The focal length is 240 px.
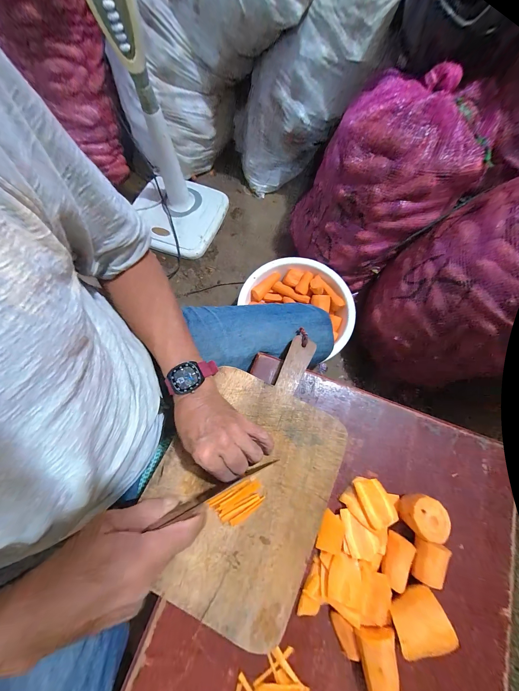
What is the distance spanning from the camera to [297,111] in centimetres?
73.9

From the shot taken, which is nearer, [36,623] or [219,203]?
[36,623]

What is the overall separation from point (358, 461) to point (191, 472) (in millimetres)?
252

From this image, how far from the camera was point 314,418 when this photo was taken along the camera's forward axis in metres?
0.361

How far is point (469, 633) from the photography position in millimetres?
304

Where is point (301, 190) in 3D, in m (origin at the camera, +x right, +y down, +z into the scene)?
(0.190, -0.703, 1.074)

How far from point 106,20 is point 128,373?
0.766 metres

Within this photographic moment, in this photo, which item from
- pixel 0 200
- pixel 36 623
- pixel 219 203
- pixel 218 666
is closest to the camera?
pixel 0 200

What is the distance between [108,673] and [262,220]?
48.59 inches

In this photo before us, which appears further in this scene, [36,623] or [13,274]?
[36,623]

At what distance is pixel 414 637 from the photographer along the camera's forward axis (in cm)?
27.4

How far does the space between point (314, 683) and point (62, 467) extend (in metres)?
0.399

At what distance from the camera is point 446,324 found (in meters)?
0.508

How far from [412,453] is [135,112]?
1282mm

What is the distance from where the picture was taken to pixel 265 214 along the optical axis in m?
1.019

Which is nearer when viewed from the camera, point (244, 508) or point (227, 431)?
point (227, 431)

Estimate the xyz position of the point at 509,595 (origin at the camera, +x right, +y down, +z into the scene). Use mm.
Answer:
(339, 339, 321)

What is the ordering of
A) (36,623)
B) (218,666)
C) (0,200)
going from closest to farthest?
(0,200) < (36,623) < (218,666)

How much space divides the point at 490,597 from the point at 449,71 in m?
0.931

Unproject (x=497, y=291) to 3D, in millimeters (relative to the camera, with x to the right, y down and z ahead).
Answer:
(437, -100, 436)

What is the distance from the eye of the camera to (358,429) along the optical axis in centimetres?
38.7

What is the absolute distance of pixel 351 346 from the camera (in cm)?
76.7

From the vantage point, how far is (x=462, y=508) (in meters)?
0.350
